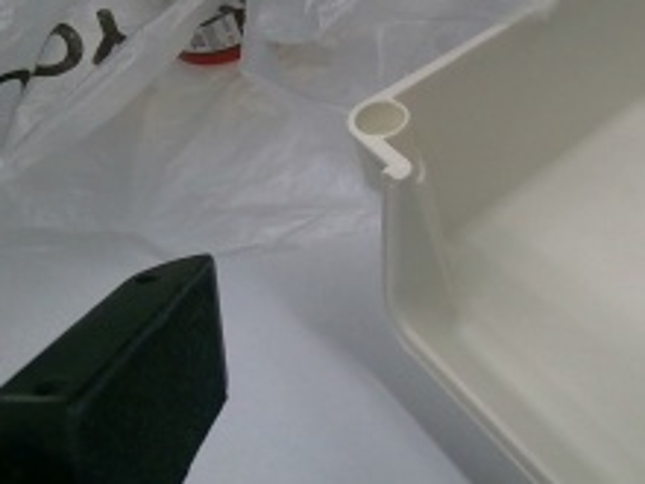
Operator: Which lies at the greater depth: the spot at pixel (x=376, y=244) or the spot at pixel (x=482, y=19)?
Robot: The spot at pixel (x=376, y=244).
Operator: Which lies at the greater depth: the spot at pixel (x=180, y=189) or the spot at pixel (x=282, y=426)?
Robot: The spot at pixel (x=180, y=189).
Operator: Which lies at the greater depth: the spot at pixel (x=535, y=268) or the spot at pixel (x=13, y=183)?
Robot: The spot at pixel (x=13, y=183).
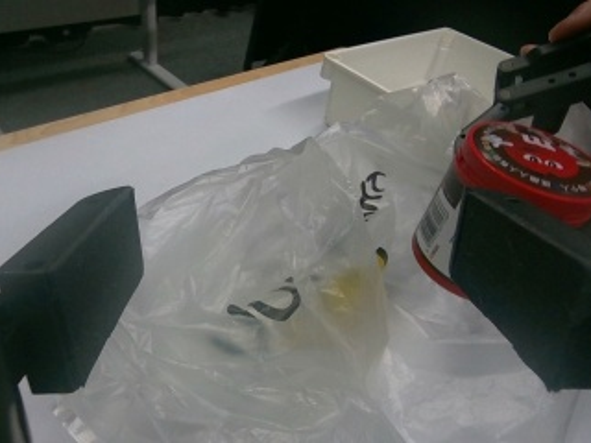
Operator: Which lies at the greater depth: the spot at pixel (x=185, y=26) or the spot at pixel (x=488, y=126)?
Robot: The spot at pixel (x=185, y=26).
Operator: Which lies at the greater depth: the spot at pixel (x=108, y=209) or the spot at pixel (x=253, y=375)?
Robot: The spot at pixel (x=253, y=375).
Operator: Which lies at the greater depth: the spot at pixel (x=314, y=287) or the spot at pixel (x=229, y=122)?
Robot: The spot at pixel (x=229, y=122).
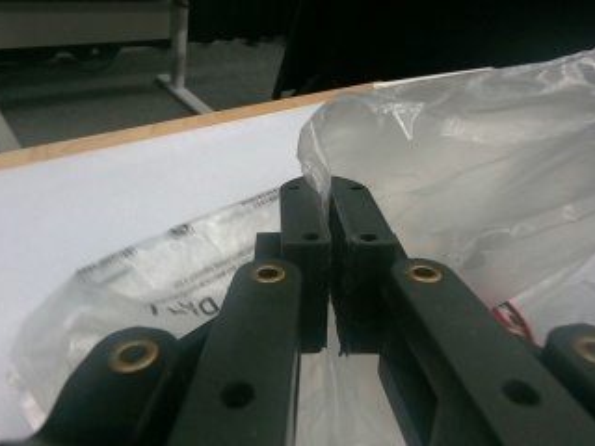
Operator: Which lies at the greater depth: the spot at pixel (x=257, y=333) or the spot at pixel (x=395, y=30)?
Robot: The spot at pixel (x=395, y=30).
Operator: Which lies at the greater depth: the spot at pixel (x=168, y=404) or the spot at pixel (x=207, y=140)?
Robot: The spot at pixel (x=207, y=140).
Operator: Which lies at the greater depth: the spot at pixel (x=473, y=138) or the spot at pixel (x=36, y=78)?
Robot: The spot at pixel (x=36, y=78).
